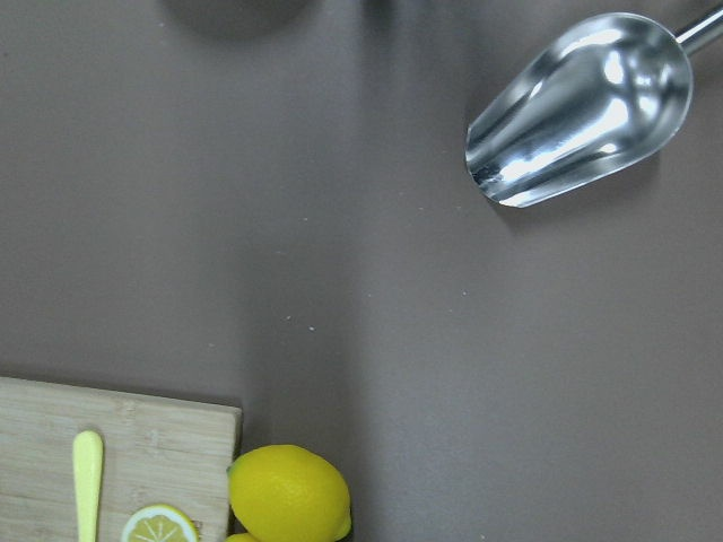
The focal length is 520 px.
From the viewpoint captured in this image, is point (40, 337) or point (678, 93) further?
point (40, 337)

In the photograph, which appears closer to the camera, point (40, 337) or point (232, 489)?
point (232, 489)

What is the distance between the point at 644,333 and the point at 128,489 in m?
0.40

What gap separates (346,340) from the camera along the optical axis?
1.304ft

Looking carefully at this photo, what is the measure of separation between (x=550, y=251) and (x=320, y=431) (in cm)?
22.0

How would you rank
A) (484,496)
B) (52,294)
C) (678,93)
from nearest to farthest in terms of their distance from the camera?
(678,93)
(484,496)
(52,294)

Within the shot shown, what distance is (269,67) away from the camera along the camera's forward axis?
40.2cm

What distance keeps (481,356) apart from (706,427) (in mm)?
167

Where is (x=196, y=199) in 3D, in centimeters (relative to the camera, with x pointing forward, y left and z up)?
(40.7, 13.0, 5.5)

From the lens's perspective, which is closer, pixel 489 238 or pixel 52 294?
pixel 489 238

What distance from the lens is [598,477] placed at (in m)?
0.38

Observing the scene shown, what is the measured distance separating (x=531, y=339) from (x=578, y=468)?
0.329 ft

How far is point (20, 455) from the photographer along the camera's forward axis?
0.40 metres

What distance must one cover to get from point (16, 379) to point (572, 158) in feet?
1.48

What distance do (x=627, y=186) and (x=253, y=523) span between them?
1.152ft

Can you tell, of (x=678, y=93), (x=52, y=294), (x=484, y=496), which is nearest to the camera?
(x=678, y=93)

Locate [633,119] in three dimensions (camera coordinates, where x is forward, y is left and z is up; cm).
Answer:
(35.2, -18.3, 10.2)

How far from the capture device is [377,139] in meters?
0.40

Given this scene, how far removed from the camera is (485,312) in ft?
1.27

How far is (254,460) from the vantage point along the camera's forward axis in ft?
1.18

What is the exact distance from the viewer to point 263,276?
403mm

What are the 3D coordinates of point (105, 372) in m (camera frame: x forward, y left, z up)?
(0.413, 0.204, -0.081)

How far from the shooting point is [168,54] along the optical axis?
16.09 inches
